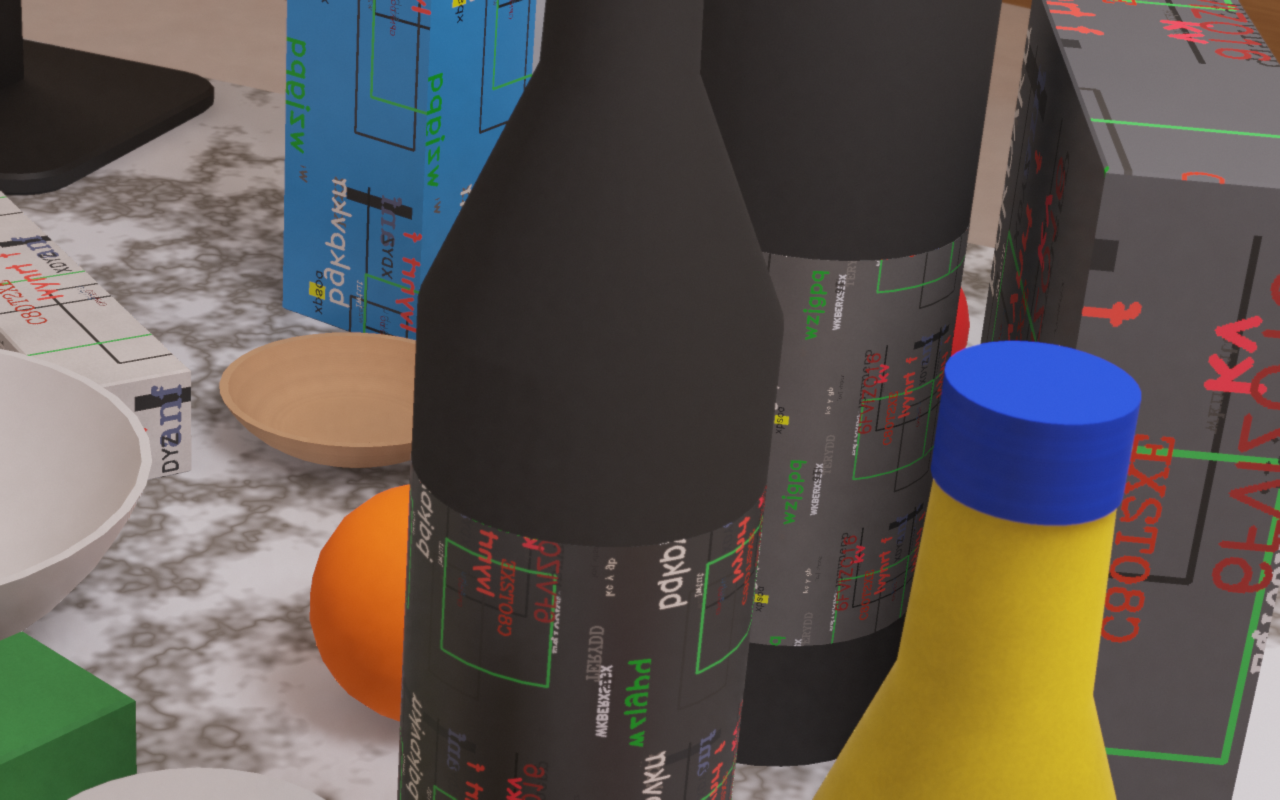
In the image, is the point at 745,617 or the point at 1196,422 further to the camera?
the point at 1196,422

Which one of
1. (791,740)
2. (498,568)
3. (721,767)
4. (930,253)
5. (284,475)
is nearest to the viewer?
(498,568)

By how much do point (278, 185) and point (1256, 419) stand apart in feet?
1.939

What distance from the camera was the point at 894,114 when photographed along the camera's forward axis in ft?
1.961

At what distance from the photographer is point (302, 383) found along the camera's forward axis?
86.4cm

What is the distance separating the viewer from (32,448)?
0.756 metres

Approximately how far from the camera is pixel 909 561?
0.673m

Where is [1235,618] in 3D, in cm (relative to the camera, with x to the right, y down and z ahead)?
(14.8, 5.4, 59.4)

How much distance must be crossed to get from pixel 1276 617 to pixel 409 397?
12.27 inches

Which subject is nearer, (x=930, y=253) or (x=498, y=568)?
(x=498, y=568)

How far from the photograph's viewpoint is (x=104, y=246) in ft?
3.235

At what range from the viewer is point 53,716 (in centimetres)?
59.2

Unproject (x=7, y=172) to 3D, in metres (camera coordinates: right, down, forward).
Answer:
(-0.272, -0.098, 1.026)

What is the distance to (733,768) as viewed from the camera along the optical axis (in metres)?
0.534

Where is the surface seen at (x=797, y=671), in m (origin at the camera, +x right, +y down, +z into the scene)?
(0.044, 0.076, 0.665)

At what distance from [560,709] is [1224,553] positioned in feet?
0.616

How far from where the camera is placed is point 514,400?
466mm

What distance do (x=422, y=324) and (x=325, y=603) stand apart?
0.196m

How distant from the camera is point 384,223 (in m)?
0.898

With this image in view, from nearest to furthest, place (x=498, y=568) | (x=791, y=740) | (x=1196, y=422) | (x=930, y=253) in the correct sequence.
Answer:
(x=498, y=568), (x=1196, y=422), (x=930, y=253), (x=791, y=740)

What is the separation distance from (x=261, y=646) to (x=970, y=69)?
0.901ft

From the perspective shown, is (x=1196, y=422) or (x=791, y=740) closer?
(x=1196, y=422)

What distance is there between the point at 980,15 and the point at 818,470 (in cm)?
12.7
